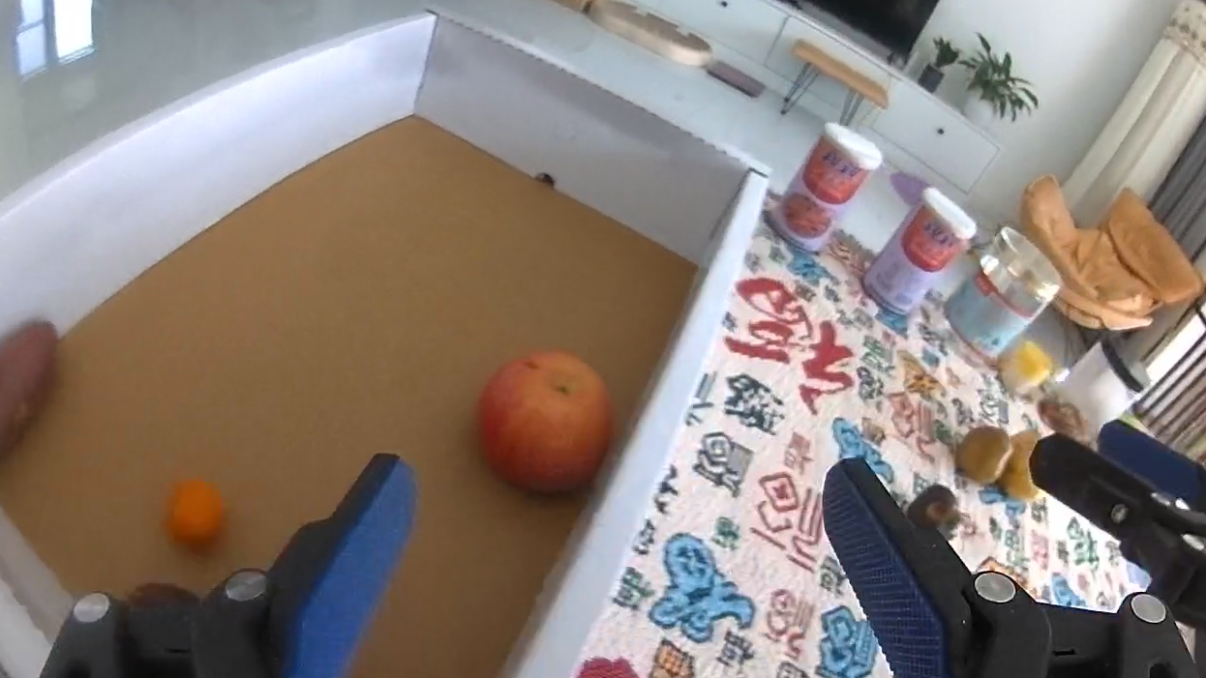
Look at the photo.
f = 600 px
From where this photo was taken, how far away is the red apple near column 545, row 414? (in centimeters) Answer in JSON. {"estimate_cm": 25.8}
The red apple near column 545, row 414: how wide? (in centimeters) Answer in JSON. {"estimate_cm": 6.1}
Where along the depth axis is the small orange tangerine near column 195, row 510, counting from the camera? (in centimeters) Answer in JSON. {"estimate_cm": 19.5}
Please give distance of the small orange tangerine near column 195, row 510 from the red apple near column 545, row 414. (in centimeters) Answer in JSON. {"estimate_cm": 16.4}
